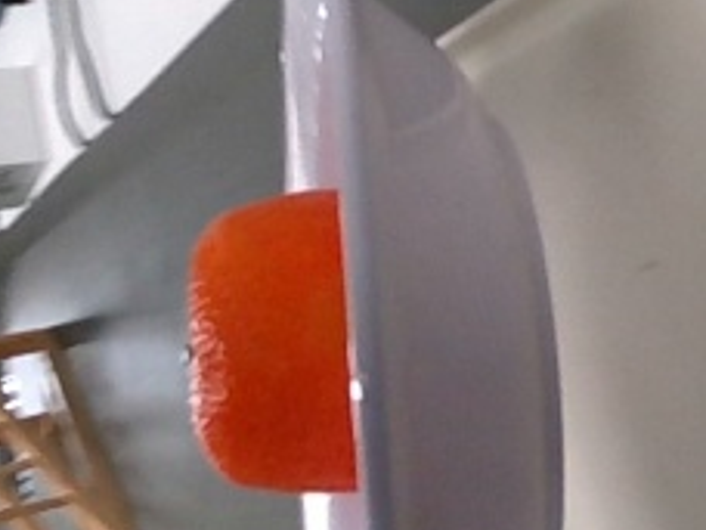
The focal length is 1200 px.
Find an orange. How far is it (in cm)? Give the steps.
Pixel: (270, 317)
Edge pixels: (258, 203), (276, 488)
Apparent size = √((276 - 258)² + (488 - 203)²) = 286 px
Real size ≈ 5.4 cm
Distance from the camera = focal length · real size / apparent size = 1200 · 5.4 / 286 = 22.7 cm
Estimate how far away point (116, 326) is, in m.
0.880
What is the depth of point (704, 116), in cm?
28.4
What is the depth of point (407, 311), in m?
0.159
